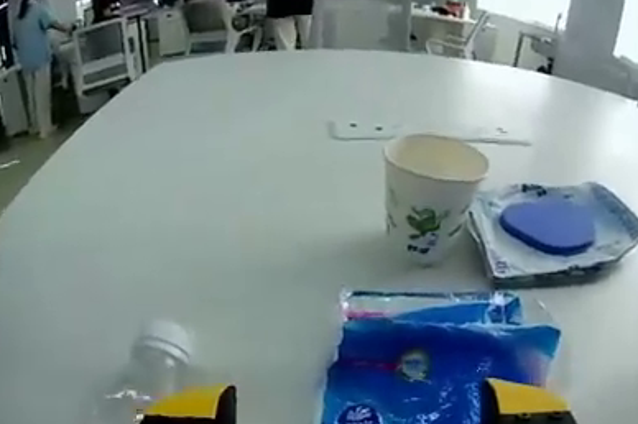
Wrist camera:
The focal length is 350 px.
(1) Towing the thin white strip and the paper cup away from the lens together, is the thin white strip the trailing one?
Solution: no
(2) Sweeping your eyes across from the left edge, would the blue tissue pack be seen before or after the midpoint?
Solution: after
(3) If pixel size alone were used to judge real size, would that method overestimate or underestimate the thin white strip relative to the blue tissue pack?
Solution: underestimate
